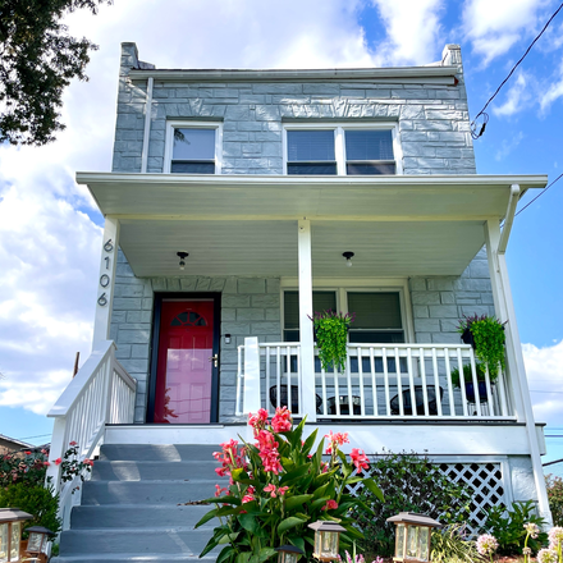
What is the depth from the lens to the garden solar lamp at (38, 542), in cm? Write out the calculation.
Opposite edges: (38, 525), (38, 562)
True size across the line of sight ≈ 17.8 cm
Size in pixels = 562 - 525 = 37 px
Focal length ≈ 540 px
Distance from the camera = focal length × true size / size in pixels = 540 × 17.8 / 37 = 259.8 cm
